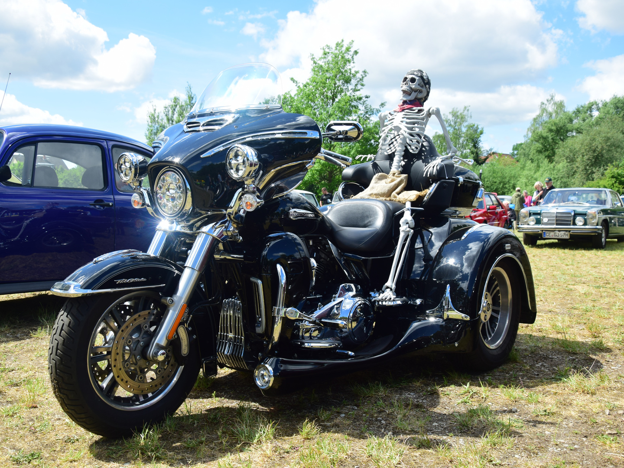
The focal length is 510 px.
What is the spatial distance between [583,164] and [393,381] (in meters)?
50.3

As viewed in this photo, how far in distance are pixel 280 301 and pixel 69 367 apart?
1.08 m

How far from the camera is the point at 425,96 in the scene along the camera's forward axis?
14.9 ft

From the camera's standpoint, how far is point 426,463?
2.46 m

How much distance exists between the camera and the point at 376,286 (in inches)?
149

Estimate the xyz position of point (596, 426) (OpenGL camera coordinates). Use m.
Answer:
(1.60, -1.08, -2.87)

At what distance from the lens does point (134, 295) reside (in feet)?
8.43

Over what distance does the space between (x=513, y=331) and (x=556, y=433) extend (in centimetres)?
141

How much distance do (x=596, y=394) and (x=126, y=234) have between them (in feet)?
16.1

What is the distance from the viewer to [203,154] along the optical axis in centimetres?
277

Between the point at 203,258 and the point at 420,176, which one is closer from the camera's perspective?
the point at 203,258

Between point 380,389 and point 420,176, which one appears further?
point 420,176

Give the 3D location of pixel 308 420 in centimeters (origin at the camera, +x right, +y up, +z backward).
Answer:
(-2, -106, -290)

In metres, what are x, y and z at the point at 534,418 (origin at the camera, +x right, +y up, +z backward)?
(1.30, -1.08, -2.99)

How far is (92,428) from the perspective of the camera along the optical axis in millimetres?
2468

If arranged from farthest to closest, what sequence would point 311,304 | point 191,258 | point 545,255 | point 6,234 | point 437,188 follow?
point 545,255, point 6,234, point 437,188, point 311,304, point 191,258

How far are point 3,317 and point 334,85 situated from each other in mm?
24197

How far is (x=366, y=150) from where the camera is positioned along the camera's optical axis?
25.6 meters

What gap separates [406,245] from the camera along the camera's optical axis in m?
3.70

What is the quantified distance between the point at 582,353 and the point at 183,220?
11.4 ft

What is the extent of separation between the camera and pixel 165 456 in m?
2.47

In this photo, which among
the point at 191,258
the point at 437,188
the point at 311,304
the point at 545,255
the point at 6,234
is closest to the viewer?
the point at 191,258

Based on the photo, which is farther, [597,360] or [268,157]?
[597,360]
